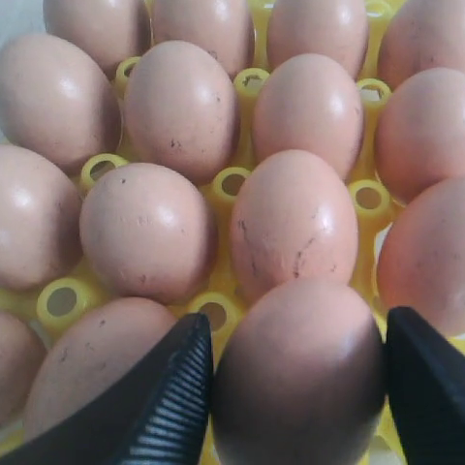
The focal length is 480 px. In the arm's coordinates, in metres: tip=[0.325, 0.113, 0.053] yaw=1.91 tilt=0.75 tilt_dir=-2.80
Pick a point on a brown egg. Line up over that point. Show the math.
Brown egg: at (298, 387)
Where the gripper would land: (297, 347)
Gap right in the picture: about 0.000 m
Gap up in the picture: about -0.010 m
Picture right, in the arm's axes = (cos(yaw), sin(yaw)) = (cos(1.91), sin(1.91)) = (-0.333, 0.943)
Picture up, in the arm's axes = (-sin(yaw), cos(yaw)) = (-0.943, -0.333)
Move = gap right * picture right + gap up * picture up = 0.000 * (-0.333, 0.943) + (-0.010) * (-0.943, -0.333) = (0.009, 0.003) m
Goal = tip + move = (0.325, 0.113) + (0.009, 0.003) = (0.334, 0.116) m
Distance to move = sqrt(0.009^2 + 0.003^2) = 0.009 m
Lined up to begin with (within 0.02 m)? 0.009 < 0.02, so yes
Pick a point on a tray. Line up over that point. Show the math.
Tray: at (229, 184)
Where the gripper would land: (297, 347)
Gap right in the picture: about -0.024 m
Gap up in the picture: about 0.061 m
Picture right, in the arm's axes = (cos(yaw), sin(yaw)) = (cos(1.91), sin(1.91)) = (-0.333, 0.943)
Picture up, in the arm's axes = (-sin(yaw), cos(yaw)) = (-0.943, -0.333)
Move = gap right * picture right + gap up * picture up = -0.024 * (-0.333, 0.943) + 0.061 * (-0.943, -0.333) = (-0.050, -0.043) m
Goal = tip + move = (0.325, 0.113) + (-0.050, -0.043) = (0.275, 0.070) m
Distance to move = sqrt((-0.050)^2 + (-0.043)^2) = 0.066 m
Lined up to begin with (within 0.02 m)? 0.066 >= 0.02, so no
